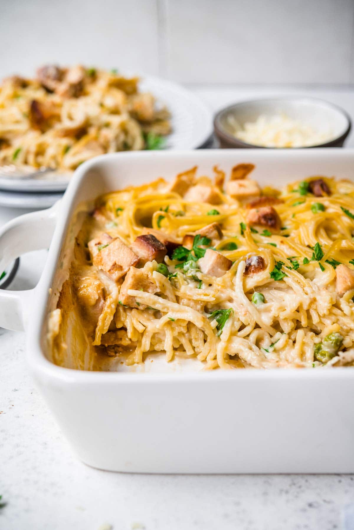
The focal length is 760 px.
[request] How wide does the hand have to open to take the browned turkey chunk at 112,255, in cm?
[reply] 1.9 centimetres
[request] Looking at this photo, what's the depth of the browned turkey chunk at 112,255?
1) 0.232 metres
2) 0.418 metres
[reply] 2
